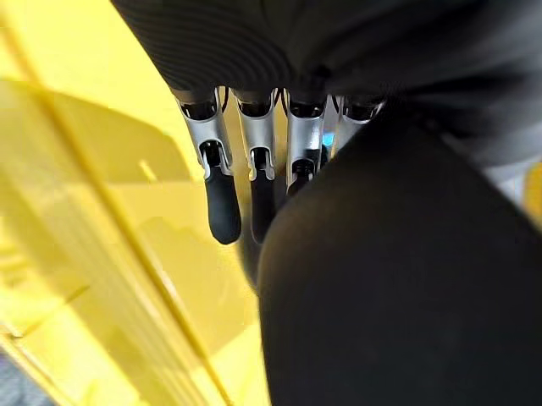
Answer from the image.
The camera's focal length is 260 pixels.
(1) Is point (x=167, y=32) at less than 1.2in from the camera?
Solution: No.
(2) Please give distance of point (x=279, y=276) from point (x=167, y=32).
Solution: Point (x=279, y=276) and point (x=167, y=32) are 2.5in apart.
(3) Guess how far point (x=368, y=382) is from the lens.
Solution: The camera depth at point (x=368, y=382) is 1.7in.
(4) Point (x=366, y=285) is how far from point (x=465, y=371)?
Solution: The actual distance between point (x=465, y=371) and point (x=366, y=285) is close to 0.7in.
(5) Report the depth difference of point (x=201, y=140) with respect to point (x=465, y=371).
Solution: Along the optical axis, point (x=201, y=140) is offset behind point (x=465, y=371) by 3.0in.
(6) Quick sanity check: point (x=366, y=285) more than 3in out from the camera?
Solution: No.
